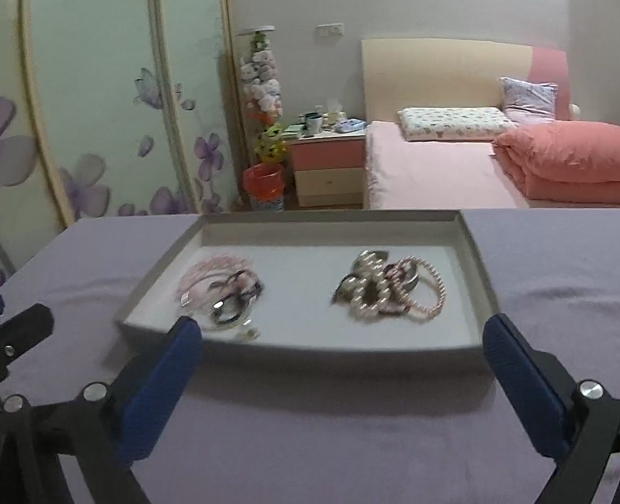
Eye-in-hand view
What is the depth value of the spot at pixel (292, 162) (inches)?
83.8
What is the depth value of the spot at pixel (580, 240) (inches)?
12.8
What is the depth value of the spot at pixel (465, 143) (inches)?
62.6
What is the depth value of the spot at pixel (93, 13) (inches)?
32.3
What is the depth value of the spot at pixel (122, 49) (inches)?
40.9
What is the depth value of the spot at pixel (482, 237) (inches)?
14.4
